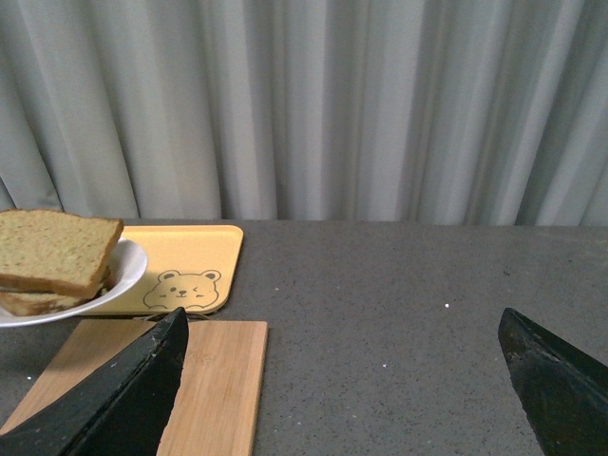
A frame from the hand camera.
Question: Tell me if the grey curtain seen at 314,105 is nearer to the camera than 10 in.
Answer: No.

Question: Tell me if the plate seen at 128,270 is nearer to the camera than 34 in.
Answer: Yes.

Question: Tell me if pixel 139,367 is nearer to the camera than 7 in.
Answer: Yes.

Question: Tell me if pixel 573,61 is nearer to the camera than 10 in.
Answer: No.

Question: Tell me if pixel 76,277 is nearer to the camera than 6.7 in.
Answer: No.

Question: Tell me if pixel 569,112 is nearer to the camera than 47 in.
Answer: Yes.

